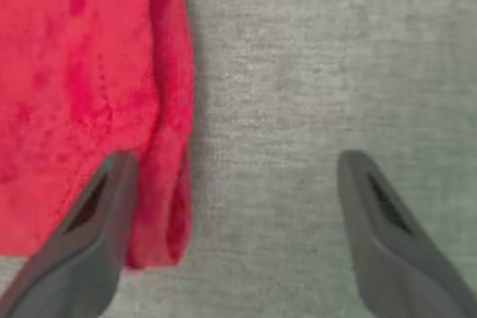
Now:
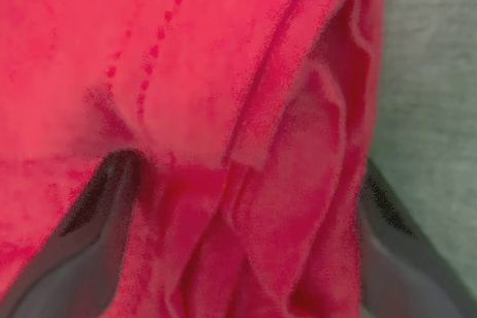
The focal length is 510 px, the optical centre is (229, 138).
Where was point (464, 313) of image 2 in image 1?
on the gripper
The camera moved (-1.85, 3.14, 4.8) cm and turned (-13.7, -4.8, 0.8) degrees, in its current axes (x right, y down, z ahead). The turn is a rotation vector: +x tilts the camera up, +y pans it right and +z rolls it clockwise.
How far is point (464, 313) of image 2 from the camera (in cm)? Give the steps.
Match in image 1: it moves with the camera, so can't triangulate
Depth ≈ 6.8 cm
